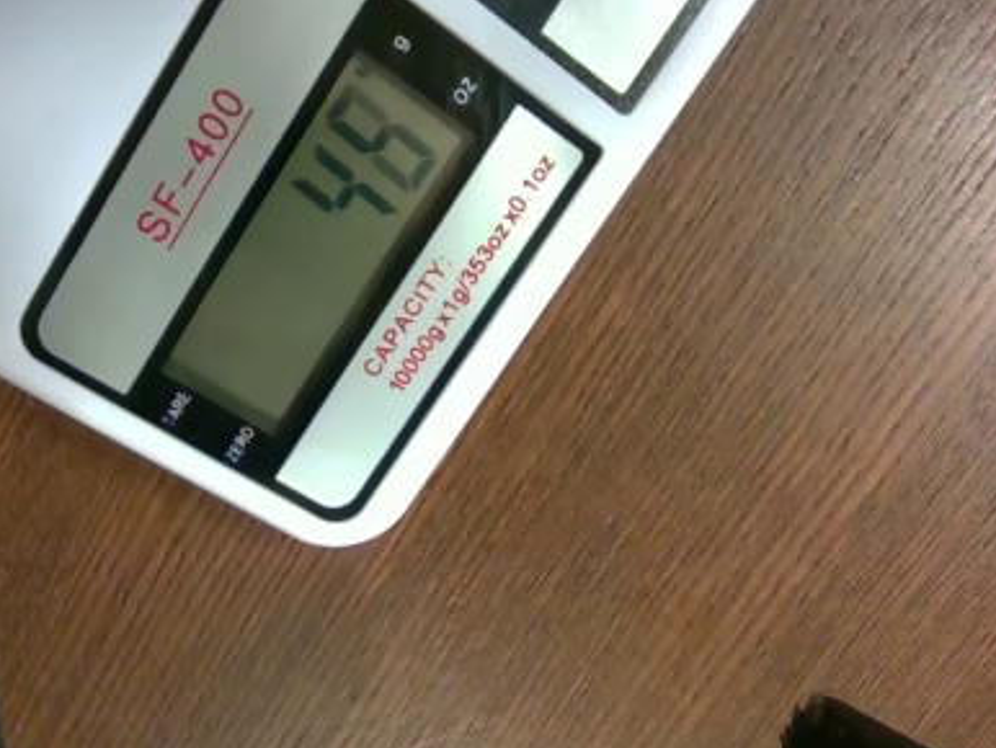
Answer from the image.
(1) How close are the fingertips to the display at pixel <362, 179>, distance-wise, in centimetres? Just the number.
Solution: 7.4
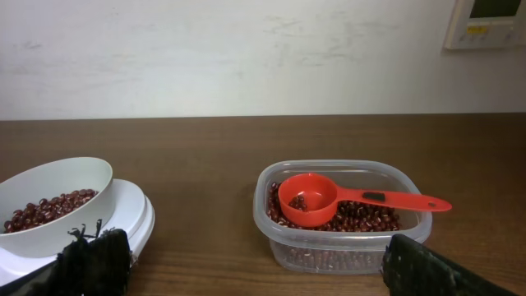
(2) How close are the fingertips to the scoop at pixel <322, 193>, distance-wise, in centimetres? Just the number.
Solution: 20.4
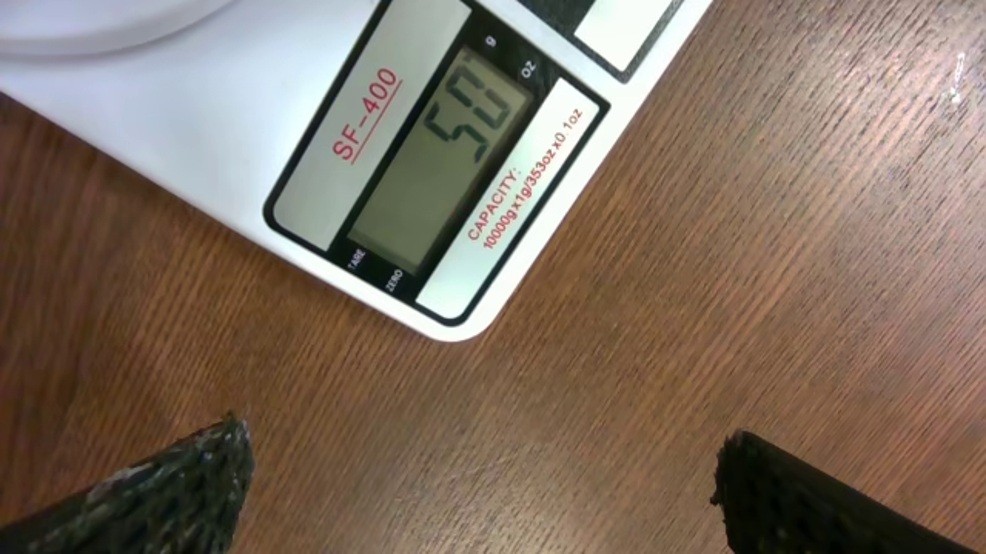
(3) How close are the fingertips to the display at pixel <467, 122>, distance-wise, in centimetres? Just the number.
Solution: 7.4
